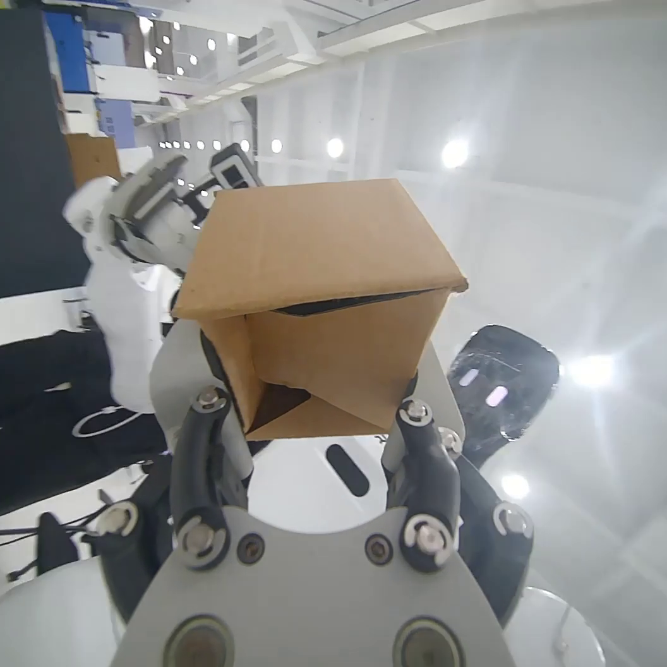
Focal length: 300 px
Would a ruler show the boxy brown cardboard carton at pixel 318,290 as wider than 18 cm?
No.

